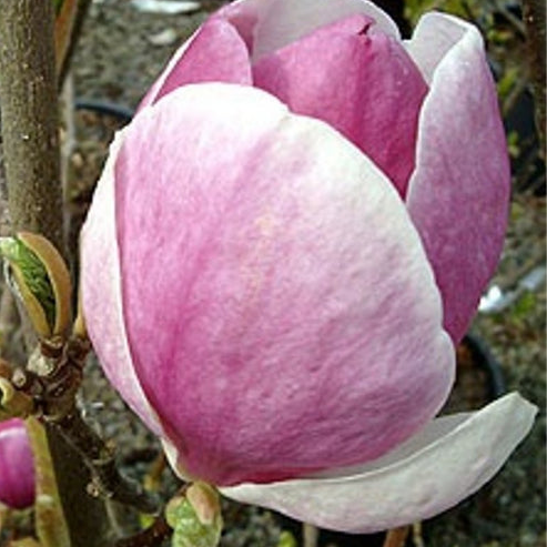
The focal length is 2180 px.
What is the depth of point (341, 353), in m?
0.379
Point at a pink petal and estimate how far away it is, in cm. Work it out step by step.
Pixel: (266, 291)
Edge pixels: (170, 94), (356, 461)
Apparent size = √((356 - 170)² + (461 - 94)²) = 411 px
True size ≈ 7.2 cm
Distance from the camera = focal length × true size / apparent size = 2180 × 7.2 / 411 = 38.2 cm
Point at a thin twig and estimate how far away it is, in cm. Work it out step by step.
Pixel: (102, 465)
Edge pixels: (59, 418), (147, 513)
Apparent size = √((147 - 59)² + (513 - 418)²) = 129 px
True size ≈ 2.7 cm
Distance from the camera = focal length × true size / apparent size = 2180 × 2.7 / 129 = 45.6 cm
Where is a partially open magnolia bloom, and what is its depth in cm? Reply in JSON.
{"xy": [307, 260], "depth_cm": 37.1}
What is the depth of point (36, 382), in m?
0.439
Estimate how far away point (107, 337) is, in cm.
40.2
